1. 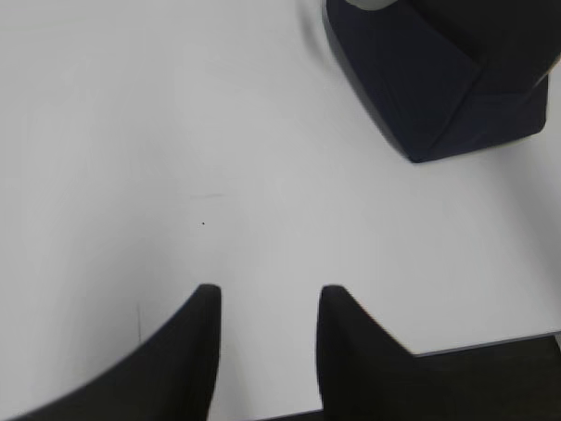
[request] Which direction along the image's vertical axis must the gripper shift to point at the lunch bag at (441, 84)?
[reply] up
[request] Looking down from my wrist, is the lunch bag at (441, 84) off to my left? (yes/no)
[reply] no
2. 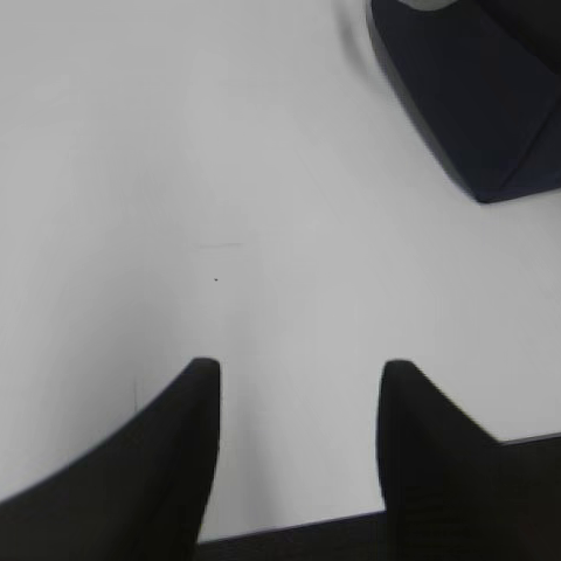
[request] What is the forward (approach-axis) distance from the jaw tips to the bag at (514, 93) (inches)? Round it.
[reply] 11
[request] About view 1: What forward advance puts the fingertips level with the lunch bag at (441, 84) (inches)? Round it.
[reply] 11
